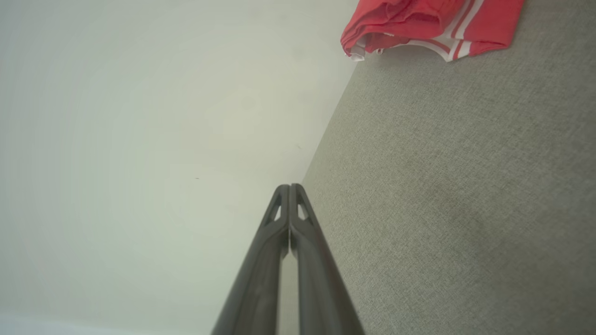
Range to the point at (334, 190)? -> around 35.1 centimeters
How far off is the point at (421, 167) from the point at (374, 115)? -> around 13.0 centimeters
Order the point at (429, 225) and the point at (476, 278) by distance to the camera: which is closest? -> the point at (476, 278)
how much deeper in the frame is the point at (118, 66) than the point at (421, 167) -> around 19.4 centimeters
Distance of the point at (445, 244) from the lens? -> around 16.7 centimeters
